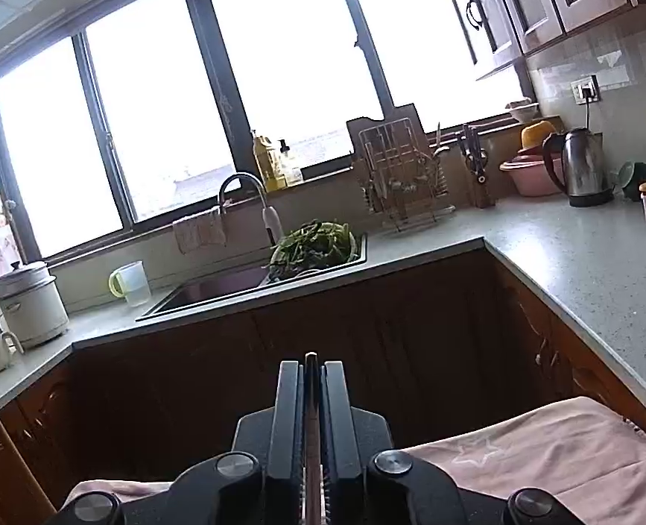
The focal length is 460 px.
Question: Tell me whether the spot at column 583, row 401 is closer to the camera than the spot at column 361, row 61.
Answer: Yes.

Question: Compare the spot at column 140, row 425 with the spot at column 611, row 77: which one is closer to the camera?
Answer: The spot at column 611, row 77.

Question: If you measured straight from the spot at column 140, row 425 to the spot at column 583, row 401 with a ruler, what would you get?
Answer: 1.46 m.

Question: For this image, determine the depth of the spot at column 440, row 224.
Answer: 1.53 m.

